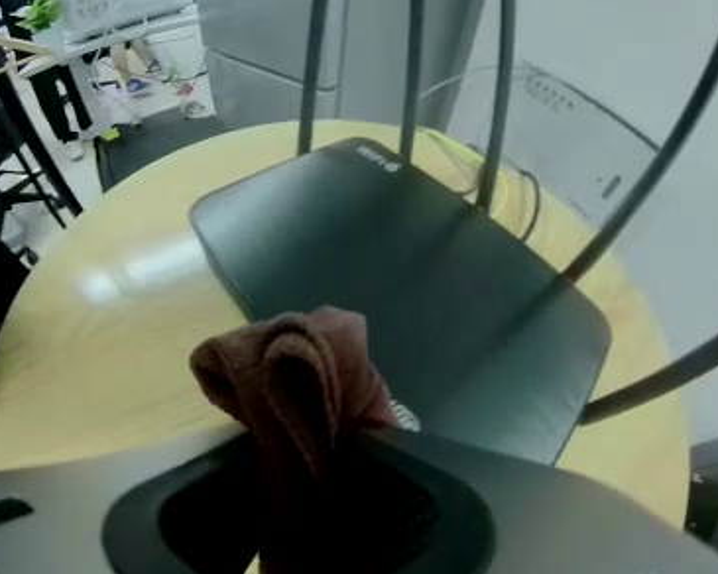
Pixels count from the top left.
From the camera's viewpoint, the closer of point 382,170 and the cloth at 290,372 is the cloth at 290,372.
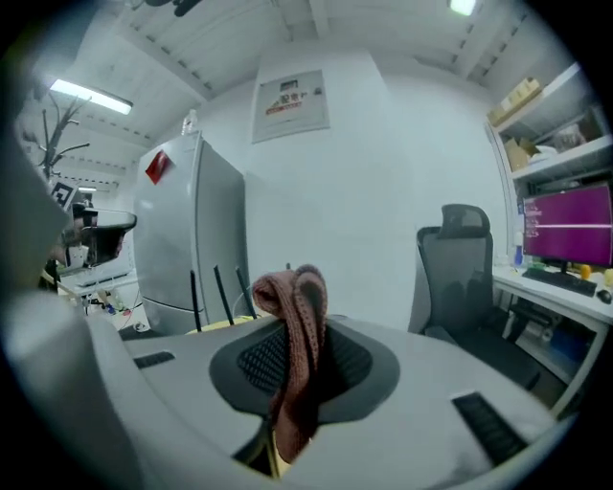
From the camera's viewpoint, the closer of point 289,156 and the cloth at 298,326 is the cloth at 298,326.
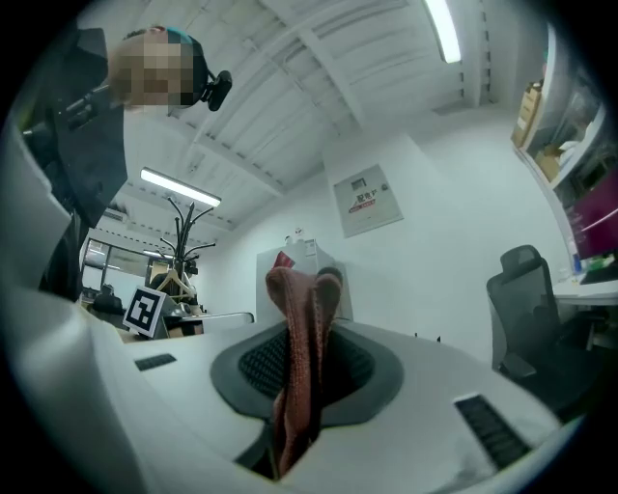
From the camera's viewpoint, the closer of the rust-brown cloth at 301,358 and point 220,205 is the rust-brown cloth at 301,358.
